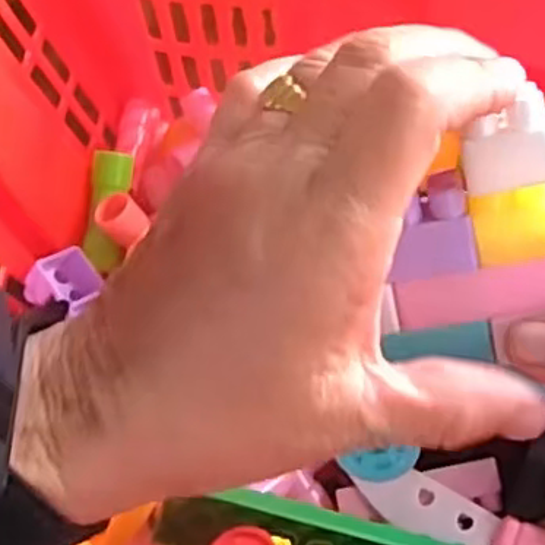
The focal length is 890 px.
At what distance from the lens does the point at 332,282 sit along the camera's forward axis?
0.649ft

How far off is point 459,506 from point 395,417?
0.606 ft

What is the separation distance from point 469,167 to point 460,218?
14mm

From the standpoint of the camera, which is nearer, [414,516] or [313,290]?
[313,290]

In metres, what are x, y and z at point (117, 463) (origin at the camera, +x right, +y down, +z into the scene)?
(-0.036, 0.044, 0.212)

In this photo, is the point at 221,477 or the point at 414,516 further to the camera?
the point at 414,516

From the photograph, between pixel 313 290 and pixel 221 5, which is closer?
pixel 313 290

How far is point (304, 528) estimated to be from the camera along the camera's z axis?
35.3cm

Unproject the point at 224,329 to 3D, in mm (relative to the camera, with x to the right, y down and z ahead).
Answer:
(-11, 13, 207)

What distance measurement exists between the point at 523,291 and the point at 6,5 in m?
0.251

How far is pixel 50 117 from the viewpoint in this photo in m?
0.408

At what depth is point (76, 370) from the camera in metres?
0.221

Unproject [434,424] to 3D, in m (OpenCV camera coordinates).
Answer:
(0.039, 0.036, 0.214)

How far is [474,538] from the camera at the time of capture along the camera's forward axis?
14.66 inches

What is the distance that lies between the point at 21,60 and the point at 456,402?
0.260 metres

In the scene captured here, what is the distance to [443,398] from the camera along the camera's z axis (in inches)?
8.44

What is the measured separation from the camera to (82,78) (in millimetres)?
431

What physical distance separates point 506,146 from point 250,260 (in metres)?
0.072

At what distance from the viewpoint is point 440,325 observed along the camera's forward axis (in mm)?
241

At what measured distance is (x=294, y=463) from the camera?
21.6 cm
